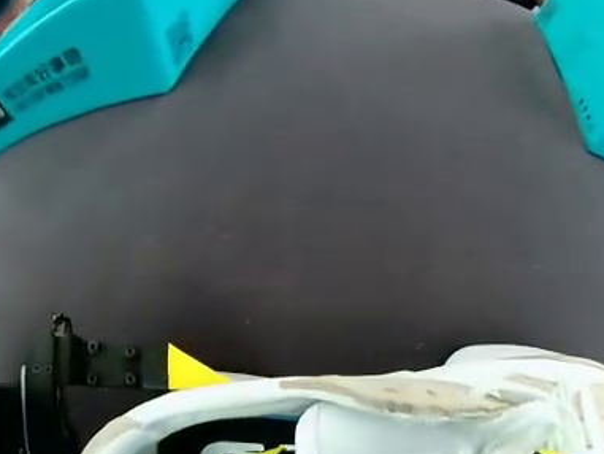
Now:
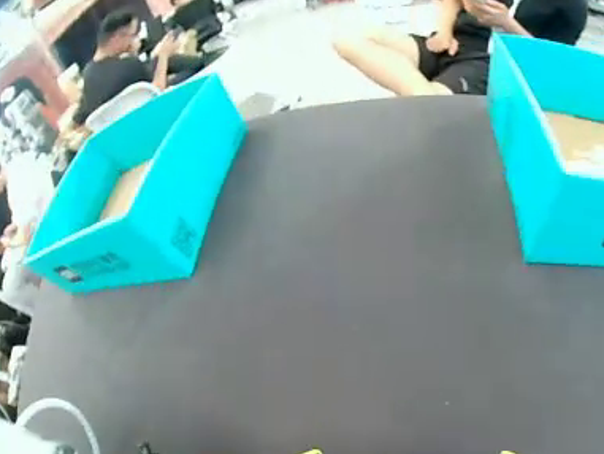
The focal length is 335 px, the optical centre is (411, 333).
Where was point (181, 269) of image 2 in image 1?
[162, 78]
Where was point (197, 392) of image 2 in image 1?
[157, 239]
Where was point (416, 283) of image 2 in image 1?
[490, 134]
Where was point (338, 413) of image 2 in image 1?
[404, 264]
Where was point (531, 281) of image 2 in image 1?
[593, 169]
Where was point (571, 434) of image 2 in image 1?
out of view
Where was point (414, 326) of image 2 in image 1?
[494, 175]
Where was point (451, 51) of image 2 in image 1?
out of view
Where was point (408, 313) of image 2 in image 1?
[485, 160]
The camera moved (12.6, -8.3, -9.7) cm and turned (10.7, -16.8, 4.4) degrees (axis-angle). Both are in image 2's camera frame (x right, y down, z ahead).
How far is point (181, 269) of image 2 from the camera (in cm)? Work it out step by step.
In image 1: (162, 78)
Lens distortion: too large to triangulate
Depth ≈ 34.2 cm
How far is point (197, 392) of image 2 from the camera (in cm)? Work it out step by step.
In image 1: (157, 239)
Lens distortion: too large to triangulate
Depth ≈ 31.7 cm
